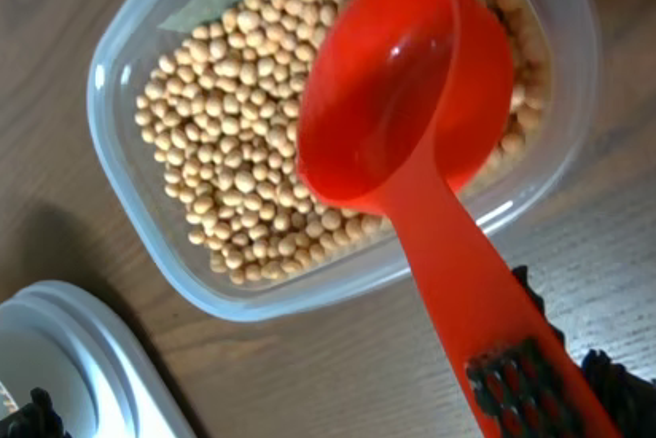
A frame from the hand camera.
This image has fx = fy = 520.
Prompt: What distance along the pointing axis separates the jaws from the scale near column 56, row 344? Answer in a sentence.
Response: I'd say 18.8 centimeters.

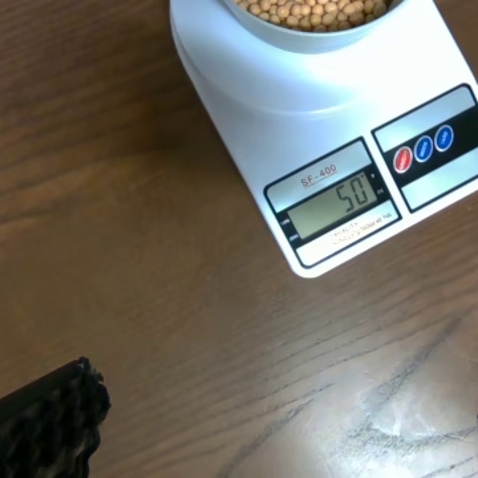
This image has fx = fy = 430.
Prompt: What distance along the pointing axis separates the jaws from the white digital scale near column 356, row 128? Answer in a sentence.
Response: I'd say 18.7 centimeters.

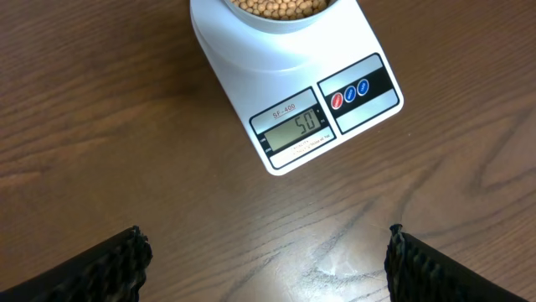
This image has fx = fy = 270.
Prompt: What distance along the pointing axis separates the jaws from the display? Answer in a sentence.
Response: I'd say 17.2 centimeters.

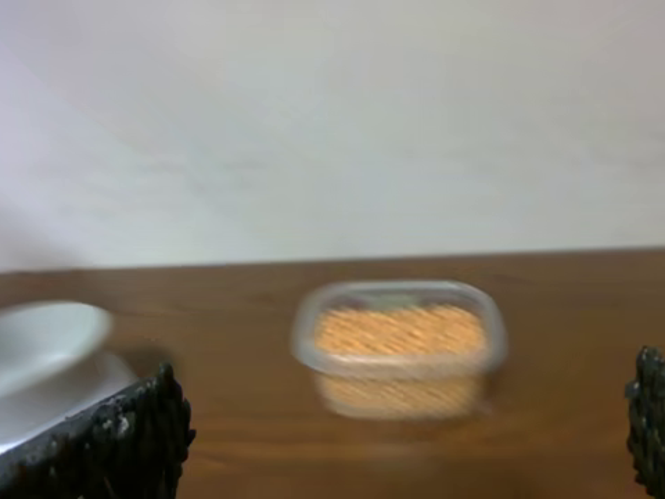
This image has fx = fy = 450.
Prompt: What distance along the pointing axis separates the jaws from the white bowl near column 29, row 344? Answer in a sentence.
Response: I'd say 22.2 centimeters.

